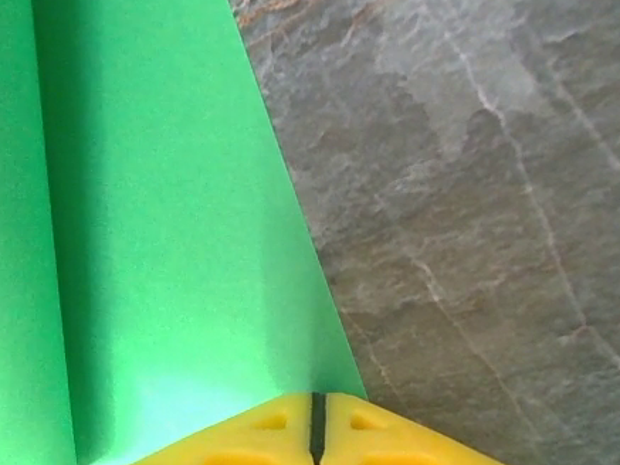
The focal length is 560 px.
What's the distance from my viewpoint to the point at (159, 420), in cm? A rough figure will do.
12 centimetres
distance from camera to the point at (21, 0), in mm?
75 millimetres
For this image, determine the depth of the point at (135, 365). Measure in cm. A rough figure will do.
11 centimetres
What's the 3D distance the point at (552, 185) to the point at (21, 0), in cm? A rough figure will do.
7 centimetres
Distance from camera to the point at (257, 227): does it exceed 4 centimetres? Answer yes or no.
yes
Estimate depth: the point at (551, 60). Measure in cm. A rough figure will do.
6 centimetres
